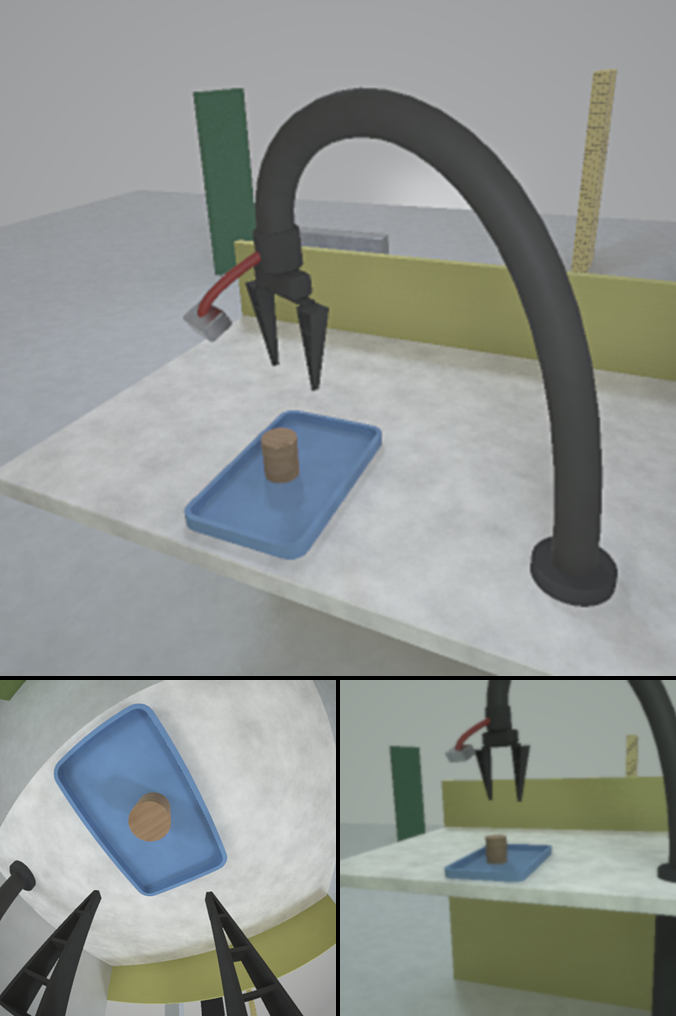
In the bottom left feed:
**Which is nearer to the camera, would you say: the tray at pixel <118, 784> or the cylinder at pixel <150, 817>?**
the cylinder

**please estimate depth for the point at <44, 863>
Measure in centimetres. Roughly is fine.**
about 29 centimetres

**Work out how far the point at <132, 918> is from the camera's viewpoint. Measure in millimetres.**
about 371 millimetres

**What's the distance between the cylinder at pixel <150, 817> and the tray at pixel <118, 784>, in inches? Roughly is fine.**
about 3 inches

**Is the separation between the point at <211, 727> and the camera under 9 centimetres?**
no

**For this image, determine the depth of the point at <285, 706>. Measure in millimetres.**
about 140 millimetres

